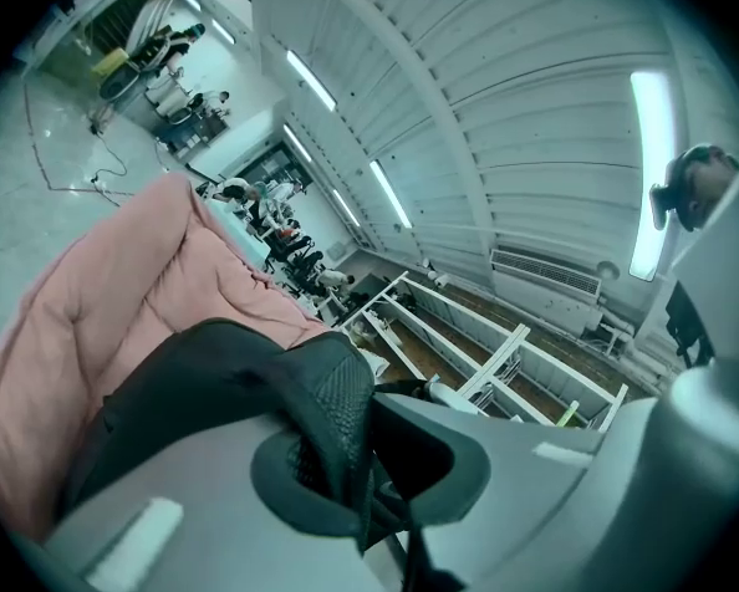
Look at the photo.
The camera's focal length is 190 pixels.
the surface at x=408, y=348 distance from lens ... 275 centimetres
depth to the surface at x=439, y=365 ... 230 centimetres
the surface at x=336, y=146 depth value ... 353 centimetres
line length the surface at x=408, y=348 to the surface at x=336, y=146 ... 441 centimetres
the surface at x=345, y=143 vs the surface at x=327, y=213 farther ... The surface at x=327, y=213
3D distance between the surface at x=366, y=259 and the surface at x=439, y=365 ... 341 centimetres
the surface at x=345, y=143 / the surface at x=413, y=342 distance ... 401 centimetres
